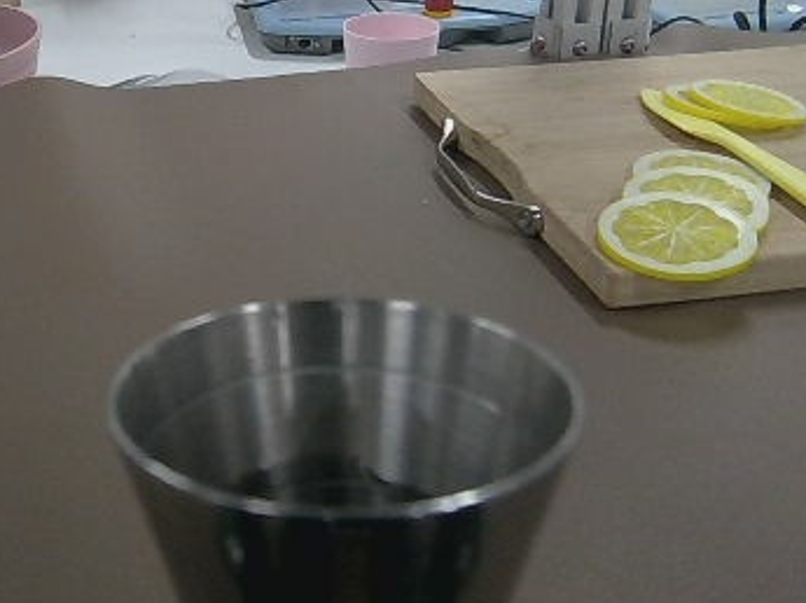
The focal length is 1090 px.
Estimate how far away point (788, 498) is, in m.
0.319
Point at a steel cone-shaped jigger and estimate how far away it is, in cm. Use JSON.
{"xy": [344, 463], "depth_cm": 18.1}
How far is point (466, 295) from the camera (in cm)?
42.7
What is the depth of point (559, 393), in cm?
17.3
